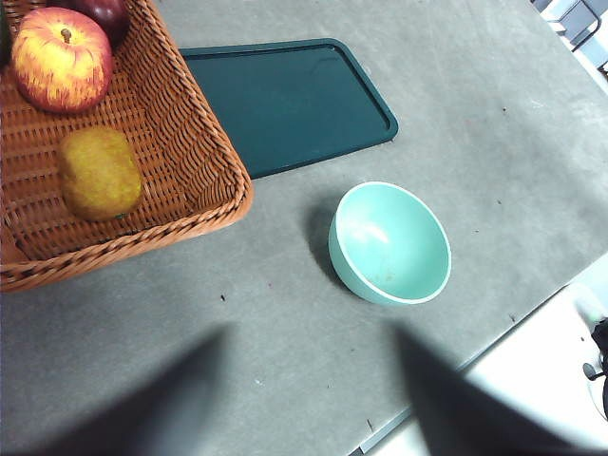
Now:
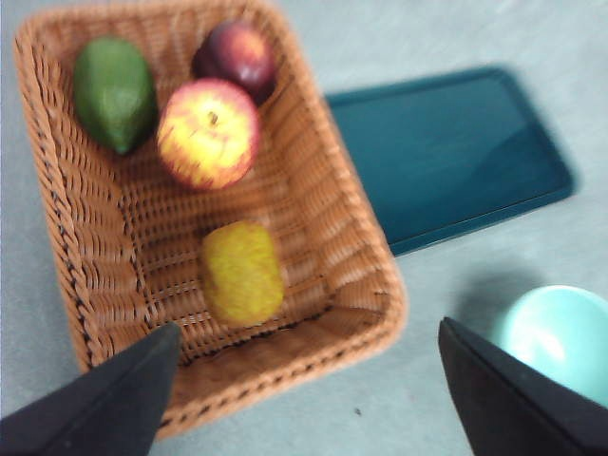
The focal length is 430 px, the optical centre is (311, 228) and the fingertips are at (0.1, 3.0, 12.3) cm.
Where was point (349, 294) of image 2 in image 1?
[205, 196]
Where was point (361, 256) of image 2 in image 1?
[212, 159]
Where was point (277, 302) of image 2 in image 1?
[136, 192]
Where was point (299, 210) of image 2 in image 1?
[157, 136]
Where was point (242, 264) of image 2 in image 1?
[98, 155]
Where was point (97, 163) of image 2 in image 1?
out of view
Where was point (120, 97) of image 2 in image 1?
out of view
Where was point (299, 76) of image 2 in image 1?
[151, 14]
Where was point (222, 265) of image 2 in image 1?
[79, 156]
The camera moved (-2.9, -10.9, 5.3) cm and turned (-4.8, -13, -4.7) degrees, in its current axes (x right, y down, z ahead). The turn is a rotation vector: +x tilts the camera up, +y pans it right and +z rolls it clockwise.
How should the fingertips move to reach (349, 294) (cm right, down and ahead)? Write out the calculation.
Same point in image 1: (205, 196)
Lens distortion: small
With the camera's turn undone = (205, 196) rotated by (4.8, 13, 4.7) degrees = (308, 156)
Disparity in y = 156 - 294 = -138 px
Pixels from centre = 156 - 228 = -72 px
Depth = (focal length * move down - pixels from centre * move ahead) / disparity = (430 * (-10.9) - (-72) * 5.3) / (-138) = (-4687 - (-381.6)) / (-138) = -4305.4 / (-138) = 31.2 cm
Right of the camera = (x - centre x) * depth / focal length = (349 - 311) * 31.2 / 430 = 2.8 cm
Down from the camera = (y - centre y) * depth / focal length = (294 - 228) * 31.2 / 430 = 4.8 cm
Offset = (right, down, depth) - fingertips = (2.8, 4.8, 31.2) - (0.1, 3.0, 12.3) = (2.7, 1.8, 18.9) cm
Between the fingers? no
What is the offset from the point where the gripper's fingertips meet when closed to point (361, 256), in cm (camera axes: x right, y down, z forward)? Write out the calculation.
Same point in image 1: (212, 159)
Lens distortion: small
With the camera's turn undone = (212, 159) rotated by (4.8, 13, 4.7) degrees = (318, 120)
Disparity in y = 120 - 256 = -136 px
Pixels from centre = 120 - 228 = -108 px
Depth = (focal length * move down - pixels from centre * move ahead) / disparity = (430 * (-10.9) - (-108) * 5.3) / (-136) = (-4687 - (-572.4)) / (-136) = -4114.6 / (-136) = 30.3 cm
Right of the camera = (x - centre x) * depth / focal length = (361 - 311) * 30.3 / 430 = 3.5 cm
Down from the camera = (y - centre y) * depth / focal length = (256 - 228) * 30.3 / 430 = 2.0 cm
Offset = (right, down, depth) - fingertips = (3.5, 2.0, 30.3) - (0.1, 3.0, 12.3) = (3.4, -1.0, 18.0) cm
Between the fingers? no
